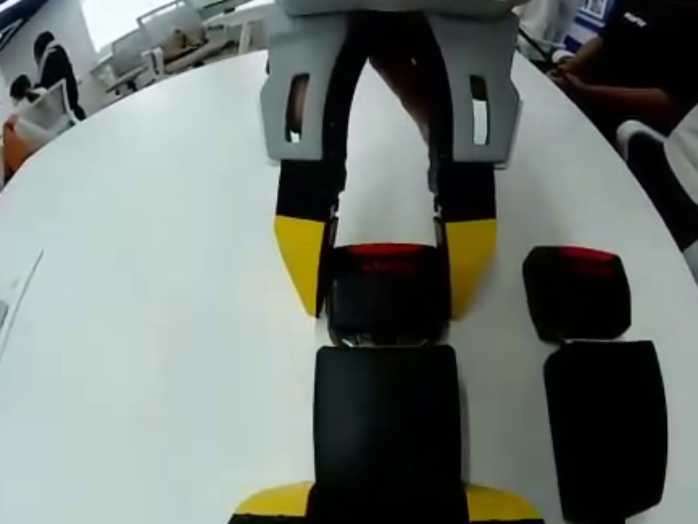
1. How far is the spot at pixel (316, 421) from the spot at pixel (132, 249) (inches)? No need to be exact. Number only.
8
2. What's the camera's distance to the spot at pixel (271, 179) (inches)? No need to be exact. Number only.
9
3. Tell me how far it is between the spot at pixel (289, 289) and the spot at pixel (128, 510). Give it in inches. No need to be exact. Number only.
6
